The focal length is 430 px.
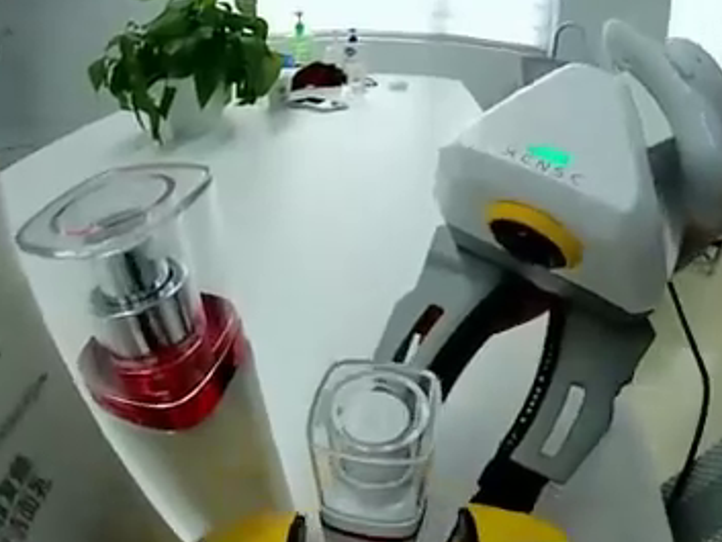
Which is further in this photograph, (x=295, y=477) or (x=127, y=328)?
(x=295, y=477)

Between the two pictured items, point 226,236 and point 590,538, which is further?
point 226,236

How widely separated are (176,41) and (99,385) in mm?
751

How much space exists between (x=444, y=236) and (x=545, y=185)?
2.84 inches

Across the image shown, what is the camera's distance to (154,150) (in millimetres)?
731

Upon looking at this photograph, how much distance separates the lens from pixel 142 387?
0.084 meters

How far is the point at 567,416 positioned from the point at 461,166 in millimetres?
188

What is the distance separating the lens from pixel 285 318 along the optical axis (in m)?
0.311

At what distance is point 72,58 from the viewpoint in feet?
6.627

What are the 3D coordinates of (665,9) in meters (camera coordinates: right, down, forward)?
(1.619, -1.498, 1.597)

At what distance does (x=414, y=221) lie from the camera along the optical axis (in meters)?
0.445

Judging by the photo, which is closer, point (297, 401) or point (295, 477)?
point (295, 477)

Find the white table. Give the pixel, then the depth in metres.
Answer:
[330, 213], 0.463 metres

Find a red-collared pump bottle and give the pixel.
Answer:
[150, 346]

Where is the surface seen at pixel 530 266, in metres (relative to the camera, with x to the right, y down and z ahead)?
(0.057, -0.002, 0.138)

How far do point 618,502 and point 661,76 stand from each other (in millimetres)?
205

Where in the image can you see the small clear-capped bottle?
[375, 469]

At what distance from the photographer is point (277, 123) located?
0.851 m

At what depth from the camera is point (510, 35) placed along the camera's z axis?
1.923 m

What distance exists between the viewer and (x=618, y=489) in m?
0.182
